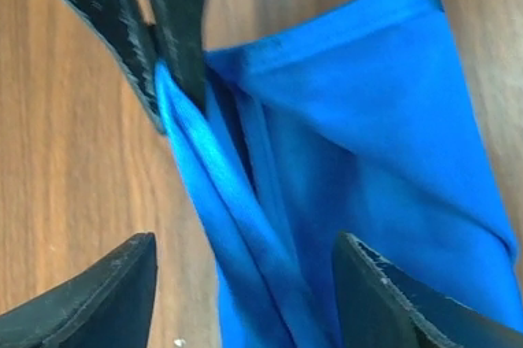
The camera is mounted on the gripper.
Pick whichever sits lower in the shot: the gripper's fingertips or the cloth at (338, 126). the gripper's fingertips
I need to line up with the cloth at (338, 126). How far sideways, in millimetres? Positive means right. 28
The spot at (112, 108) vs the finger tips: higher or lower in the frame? higher
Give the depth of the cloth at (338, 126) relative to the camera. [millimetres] 159
